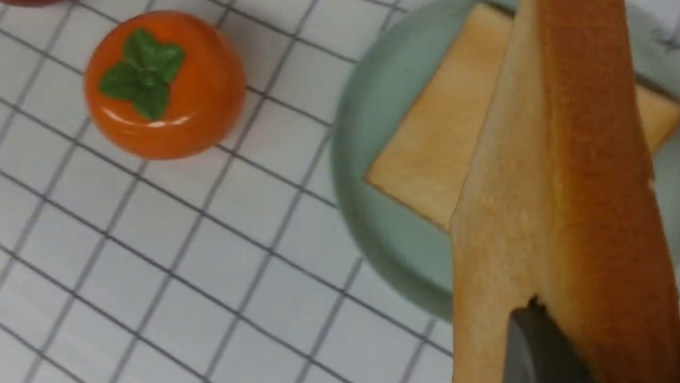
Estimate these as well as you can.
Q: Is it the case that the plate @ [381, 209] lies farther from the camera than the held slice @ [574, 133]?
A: Yes.
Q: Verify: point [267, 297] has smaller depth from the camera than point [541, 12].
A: No.
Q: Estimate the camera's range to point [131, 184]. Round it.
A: 42 cm.
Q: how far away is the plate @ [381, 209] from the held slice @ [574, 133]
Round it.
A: 29 cm.
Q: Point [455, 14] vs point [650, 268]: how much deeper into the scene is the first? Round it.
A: 30 cm.
